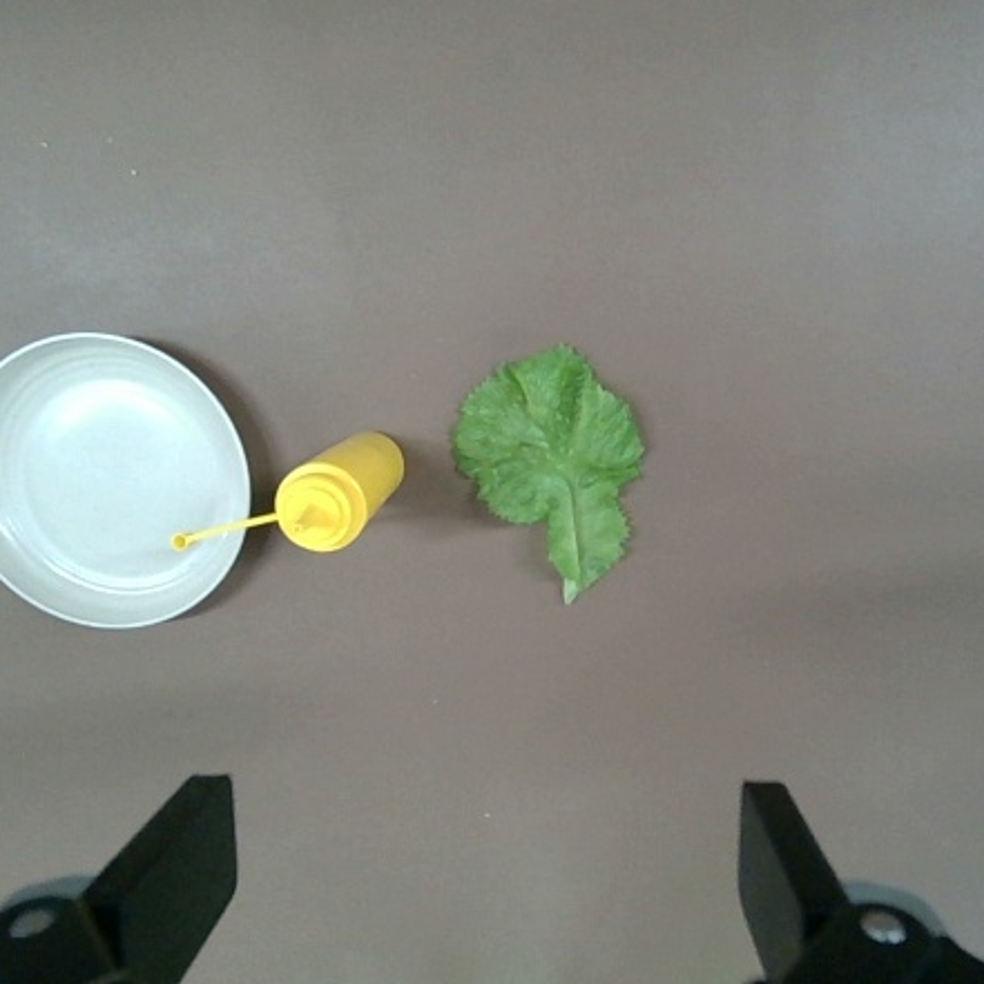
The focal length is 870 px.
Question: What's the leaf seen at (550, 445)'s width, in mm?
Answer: 142 mm

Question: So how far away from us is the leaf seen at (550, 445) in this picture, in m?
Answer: 0.567 m

